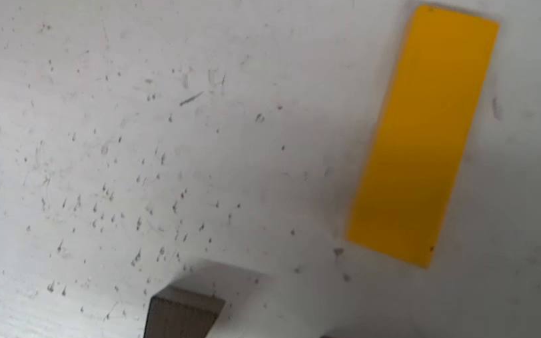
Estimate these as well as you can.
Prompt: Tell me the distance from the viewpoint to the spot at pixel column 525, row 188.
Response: 0.200 m

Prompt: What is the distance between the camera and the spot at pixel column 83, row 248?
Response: 0.192 m

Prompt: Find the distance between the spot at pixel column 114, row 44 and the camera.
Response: 0.202 m

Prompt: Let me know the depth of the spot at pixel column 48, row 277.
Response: 0.190 m

